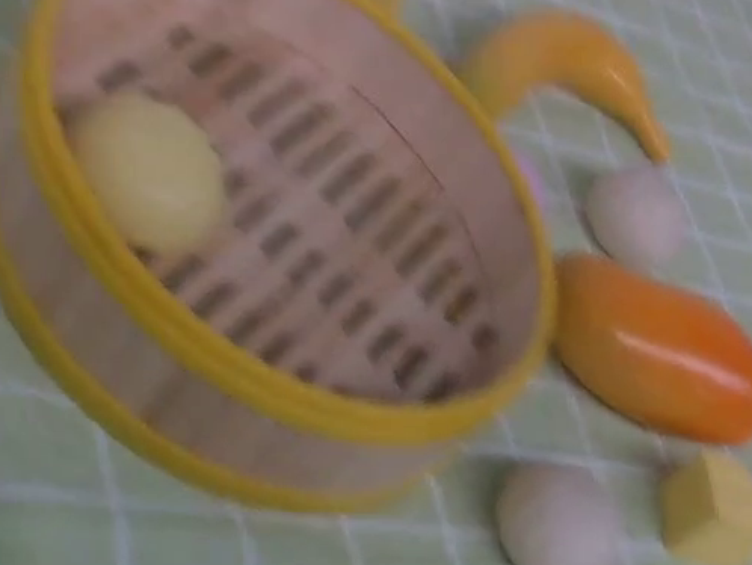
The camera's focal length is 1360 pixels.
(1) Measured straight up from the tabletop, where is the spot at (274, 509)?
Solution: 0.000 meters
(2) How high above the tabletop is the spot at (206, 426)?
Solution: 0.037 meters
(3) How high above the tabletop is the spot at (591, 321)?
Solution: 0.052 meters
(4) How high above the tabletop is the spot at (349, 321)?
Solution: 0.033 meters
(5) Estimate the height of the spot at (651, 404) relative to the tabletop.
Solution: 0.042 meters
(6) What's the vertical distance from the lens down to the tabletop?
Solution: 0.381 meters
